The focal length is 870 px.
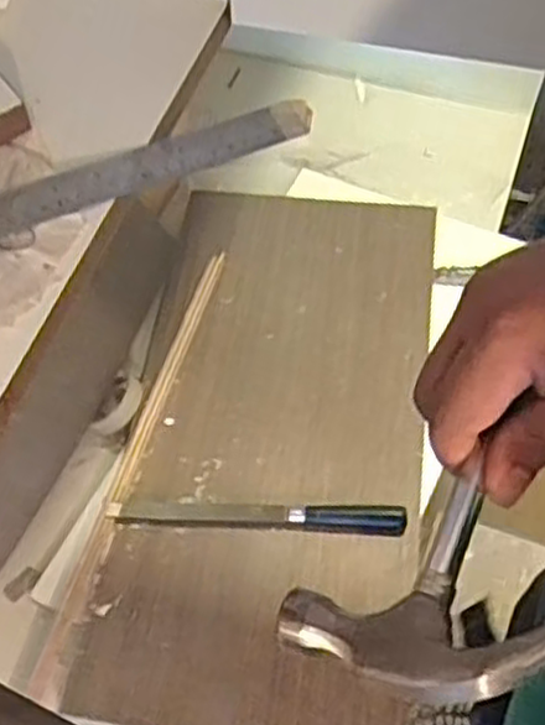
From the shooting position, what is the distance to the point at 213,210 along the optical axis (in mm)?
1201

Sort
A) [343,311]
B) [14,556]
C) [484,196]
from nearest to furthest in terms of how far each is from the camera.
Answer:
[14,556] < [343,311] < [484,196]

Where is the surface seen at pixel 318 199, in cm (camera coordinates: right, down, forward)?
(6.4, -22.9, 122.9)

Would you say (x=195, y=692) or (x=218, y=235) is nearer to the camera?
(x=195, y=692)

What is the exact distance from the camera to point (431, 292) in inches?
44.43

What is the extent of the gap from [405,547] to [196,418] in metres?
0.283

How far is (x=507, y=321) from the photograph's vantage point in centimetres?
33.4

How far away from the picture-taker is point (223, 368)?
108.2 cm

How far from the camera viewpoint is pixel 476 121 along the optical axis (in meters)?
1.372

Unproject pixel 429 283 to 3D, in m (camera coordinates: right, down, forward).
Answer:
(0.199, -0.101, 1.133)

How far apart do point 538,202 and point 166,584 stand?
145.4 cm

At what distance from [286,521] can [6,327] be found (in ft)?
1.945

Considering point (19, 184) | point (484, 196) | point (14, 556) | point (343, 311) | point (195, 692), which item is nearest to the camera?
point (19, 184)

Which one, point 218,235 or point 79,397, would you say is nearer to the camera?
point 79,397

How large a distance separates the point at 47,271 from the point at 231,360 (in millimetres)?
646

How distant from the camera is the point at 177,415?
3.454 ft

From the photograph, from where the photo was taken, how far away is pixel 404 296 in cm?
112.1

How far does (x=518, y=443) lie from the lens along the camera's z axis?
35.3cm

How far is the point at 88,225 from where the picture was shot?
0.462 metres

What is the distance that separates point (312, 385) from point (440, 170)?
41.3cm

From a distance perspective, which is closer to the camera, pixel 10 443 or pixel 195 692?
pixel 195 692

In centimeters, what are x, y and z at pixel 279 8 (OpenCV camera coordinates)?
(0.4, -21.8, 53.1)

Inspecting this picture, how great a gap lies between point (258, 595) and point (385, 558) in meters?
0.143
